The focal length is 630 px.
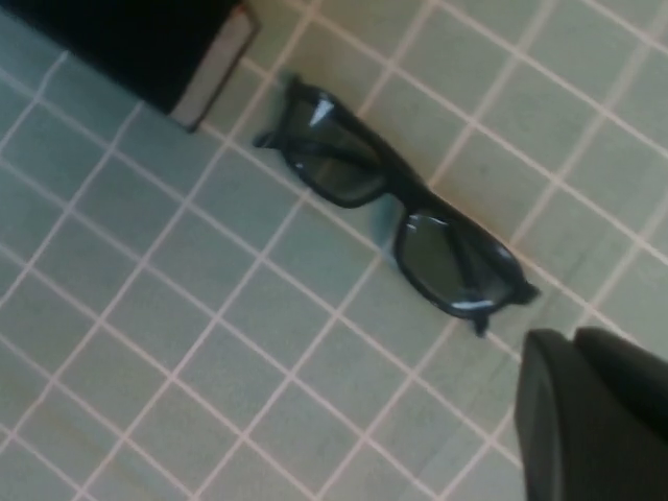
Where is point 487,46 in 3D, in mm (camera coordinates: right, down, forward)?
(80, -113, 329)

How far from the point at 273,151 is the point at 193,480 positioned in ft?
0.60

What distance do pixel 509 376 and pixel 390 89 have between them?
16.2 centimetres

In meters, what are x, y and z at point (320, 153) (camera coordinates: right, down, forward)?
(-0.006, -0.059, 0.336)

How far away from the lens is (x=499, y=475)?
330mm

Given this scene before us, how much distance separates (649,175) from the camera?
32.2cm

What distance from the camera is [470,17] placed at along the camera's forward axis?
33.0 cm

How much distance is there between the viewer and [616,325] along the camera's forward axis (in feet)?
1.06

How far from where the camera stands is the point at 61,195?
13.80 inches

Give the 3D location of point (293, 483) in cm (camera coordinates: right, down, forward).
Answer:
(-2.1, 11.8, 34.1)

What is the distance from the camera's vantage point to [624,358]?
0.324ft

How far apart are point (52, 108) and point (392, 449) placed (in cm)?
26.1

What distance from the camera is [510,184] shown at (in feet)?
1.08

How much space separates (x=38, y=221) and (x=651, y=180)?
32.5 centimetres

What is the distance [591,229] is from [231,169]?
7.48 inches

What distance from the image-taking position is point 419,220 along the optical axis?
0.33m

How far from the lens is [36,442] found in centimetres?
35.5

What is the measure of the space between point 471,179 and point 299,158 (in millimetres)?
91
